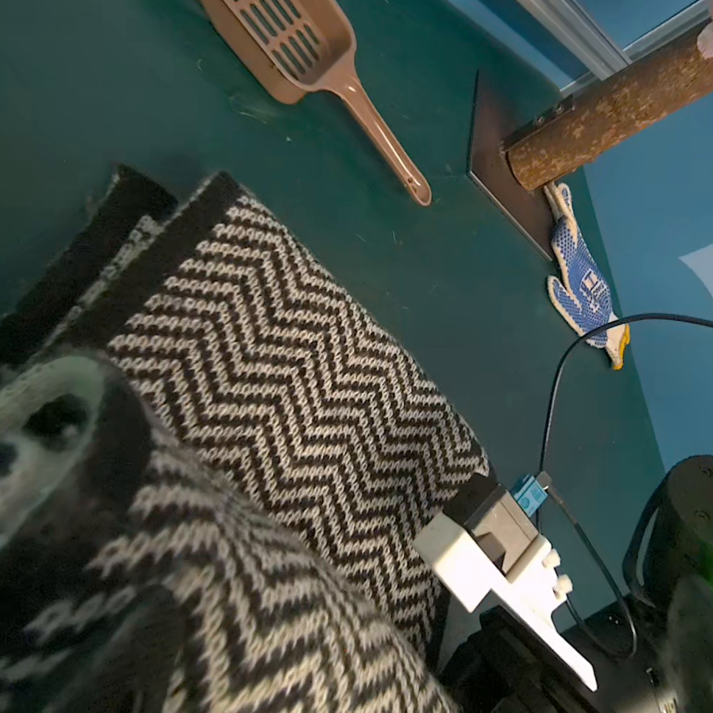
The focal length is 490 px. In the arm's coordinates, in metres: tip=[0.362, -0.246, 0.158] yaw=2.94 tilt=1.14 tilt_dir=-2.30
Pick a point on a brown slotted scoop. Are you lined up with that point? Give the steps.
Brown slotted scoop: pixel (269, 6)
Where the gripper would land if it went straight down: (254, 561)
Error right in the image ~ 0.001 m
Error up in the image ~ 0.260 m
Image right, in the arm's axes = (cos(yaw), sin(yaw)) = (cos(2.94), sin(2.94)) = (-0.980, 0.200)
Image up, in the arm's axes = (-sin(yaw), cos(yaw)) = (-0.200, -0.980)
Move = error right * image right + error up * image up = 0.001 * (-0.980, 0.200) + 0.260 * (-0.200, -0.980) = (-0.053, -0.255) m
Goal = tip + move = (0.362, -0.246) + (-0.053, -0.255) = (0.309, -0.501) m
Distance to move = sqrt((-0.053)**2 + (-0.255)**2) = 0.260 m
Lined up (within 0.02 m)? 0.260 >= 0.02, so no
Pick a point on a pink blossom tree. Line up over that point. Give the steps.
Pink blossom tree: pixel (620, 112)
Where the gripper would land if it went straight down: (254, 561)
Error right in the image ~ 0.267 m
Error up in the image ~ 0.309 m
Image right, in the arm's axes = (cos(yaw), sin(yaw)) = (cos(2.94), sin(2.94)) = (-0.980, 0.200)
Image up, in the arm's axes = (-sin(yaw), cos(yaw)) = (-0.200, -0.980)
Move = error right * image right + error up * image up = 0.267 * (-0.980, 0.200) + 0.309 * (-0.200, -0.980) = (-0.323, -0.249) m
Goal = tip + move = (0.362, -0.246) + (-0.323, -0.249) = (0.039, -0.495) m
Distance to move = sqrt((-0.323)**2 + (-0.249)**2) = 0.408 m
Lined up before the move (within 0.02 m)? 0.408 >= 0.02, so no
